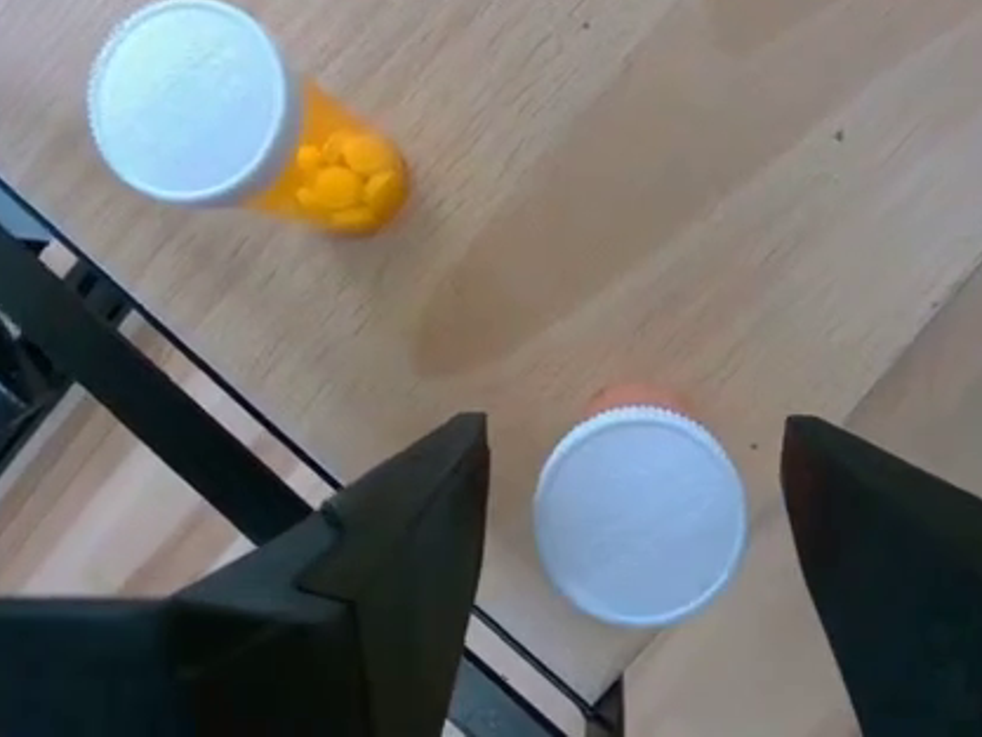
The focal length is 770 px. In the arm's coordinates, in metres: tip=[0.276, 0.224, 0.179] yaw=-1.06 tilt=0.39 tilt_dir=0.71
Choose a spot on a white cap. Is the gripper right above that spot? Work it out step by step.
White cap: at (641, 488)
Going straight down, the gripper lands at: (652, 453)
Error right in the picture ≈ -0.002 m
Error up in the picture ≈ -0.001 m
Picture right, in the arm's axes = (cos(yaw), sin(yaw)) = (cos(-1.06), sin(-1.06)) = (0.489, -0.872)
Picture up, in the arm's axes = (-sin(yaw), cos(yaw)) = (0.872, 0.489)
Move = error right · picture right + error up · picture up = -0.002 · (0.489, -0.872) + (-0.001) · (0.872, 0.489) = (-0.002, 0.001) m
New position = tip + move = (0.276, 0.224) + (-0.002, 0.001) = (0.274, 0.225) m
Length of the move = √((-0.002)² + 0.001²) = 0.002 m
Lined up (within 0.02 m)? 0.002 < 0.02, so yes
